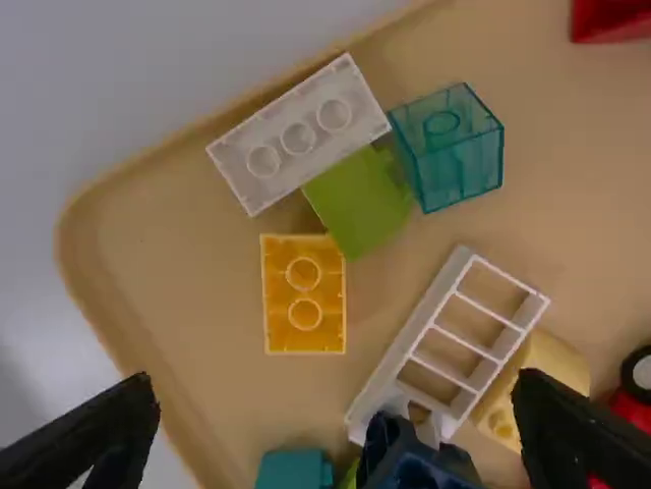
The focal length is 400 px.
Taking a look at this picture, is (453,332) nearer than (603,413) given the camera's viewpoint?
No

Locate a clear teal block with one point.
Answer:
[453,153]

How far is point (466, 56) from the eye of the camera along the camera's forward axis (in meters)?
0.157

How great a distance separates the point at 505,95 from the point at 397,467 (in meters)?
0.148

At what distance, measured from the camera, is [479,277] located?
17.4 cm

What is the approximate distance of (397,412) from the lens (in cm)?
16.9

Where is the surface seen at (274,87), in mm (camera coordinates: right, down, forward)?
(-24, -64, 156)

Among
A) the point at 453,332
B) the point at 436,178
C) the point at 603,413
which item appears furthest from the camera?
the point at 453,332

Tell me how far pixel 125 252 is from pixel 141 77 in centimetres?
7.5

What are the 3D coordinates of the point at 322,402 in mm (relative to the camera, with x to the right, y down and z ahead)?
(-5, 74, 189)

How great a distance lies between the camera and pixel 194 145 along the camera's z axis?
16.7 cm

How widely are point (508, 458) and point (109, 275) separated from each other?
20.9cm

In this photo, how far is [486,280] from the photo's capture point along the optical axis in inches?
6.85

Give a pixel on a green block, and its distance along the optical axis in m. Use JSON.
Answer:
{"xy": [356, 204], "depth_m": 0.143}

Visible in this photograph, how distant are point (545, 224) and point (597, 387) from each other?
0.273 feet

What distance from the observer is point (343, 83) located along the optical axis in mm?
148

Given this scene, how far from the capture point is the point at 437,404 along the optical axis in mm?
176

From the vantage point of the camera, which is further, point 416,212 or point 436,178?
point 416,212

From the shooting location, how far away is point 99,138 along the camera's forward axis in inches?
6.64
